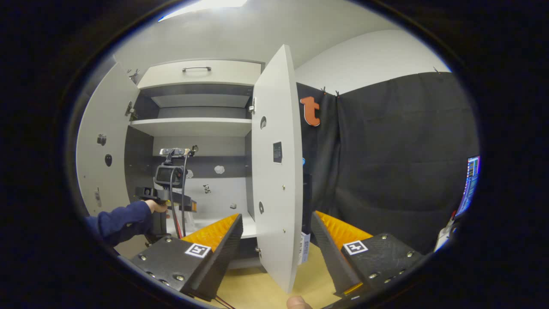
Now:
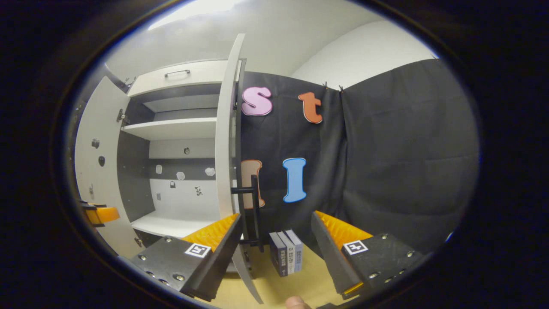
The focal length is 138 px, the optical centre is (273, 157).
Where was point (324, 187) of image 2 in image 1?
[320, 184]
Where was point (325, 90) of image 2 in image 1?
[323, 95]
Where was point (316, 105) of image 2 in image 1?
[315, 109]
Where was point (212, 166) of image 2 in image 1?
[222, 164]
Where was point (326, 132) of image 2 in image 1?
[322, 134]
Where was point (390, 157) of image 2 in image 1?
[380, 159]
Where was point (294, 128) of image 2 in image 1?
hidden
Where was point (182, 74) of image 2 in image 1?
[202, 71]
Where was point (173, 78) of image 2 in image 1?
[191, 74]
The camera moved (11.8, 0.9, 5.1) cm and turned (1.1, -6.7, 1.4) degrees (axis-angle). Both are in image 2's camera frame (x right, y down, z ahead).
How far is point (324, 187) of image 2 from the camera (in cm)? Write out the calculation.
Match in image 1: (320, 184)
Lens distortion: too large to triangulate
Estimated depth ≈ 84.1 cm
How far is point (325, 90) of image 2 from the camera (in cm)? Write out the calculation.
Match in image 1: (323, 95)
Lens distortion: too large to triangulate
Estimated depth ≈ 95.4 cm
